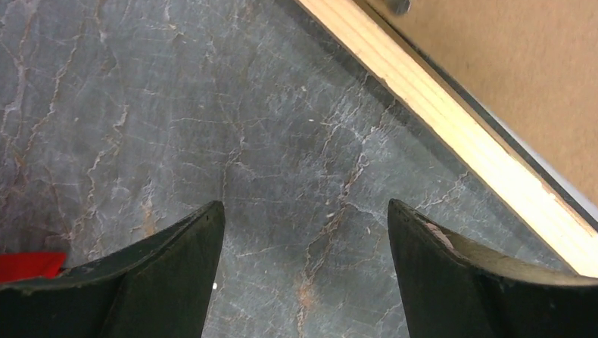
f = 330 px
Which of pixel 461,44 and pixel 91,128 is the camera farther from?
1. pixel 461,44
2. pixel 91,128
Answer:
2. pixel 91,128
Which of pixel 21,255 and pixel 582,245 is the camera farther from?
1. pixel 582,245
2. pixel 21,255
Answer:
2. pixel 21,255
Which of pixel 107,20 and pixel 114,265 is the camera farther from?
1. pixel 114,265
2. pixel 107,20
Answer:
2. pixel 107,20
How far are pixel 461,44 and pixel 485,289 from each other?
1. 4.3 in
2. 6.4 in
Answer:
1. 4.3 in
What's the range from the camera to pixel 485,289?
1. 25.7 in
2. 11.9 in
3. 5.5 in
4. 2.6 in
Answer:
4. 2.6 in
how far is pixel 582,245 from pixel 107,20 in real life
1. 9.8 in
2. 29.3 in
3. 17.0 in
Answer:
1. 9.8 in
